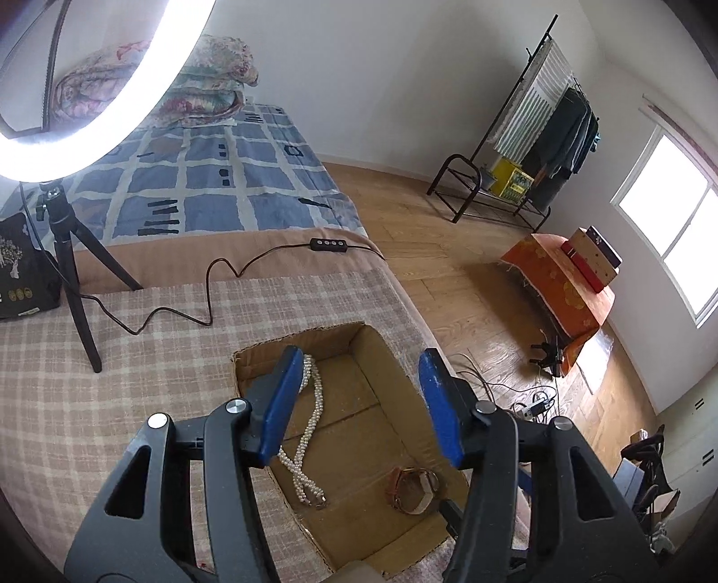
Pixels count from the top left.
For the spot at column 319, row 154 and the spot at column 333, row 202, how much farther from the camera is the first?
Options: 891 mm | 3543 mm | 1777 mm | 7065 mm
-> 891 mm
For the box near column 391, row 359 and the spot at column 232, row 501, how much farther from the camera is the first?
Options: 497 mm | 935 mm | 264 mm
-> 264 mm
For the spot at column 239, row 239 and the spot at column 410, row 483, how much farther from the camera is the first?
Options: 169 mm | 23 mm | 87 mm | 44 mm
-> 169 mm
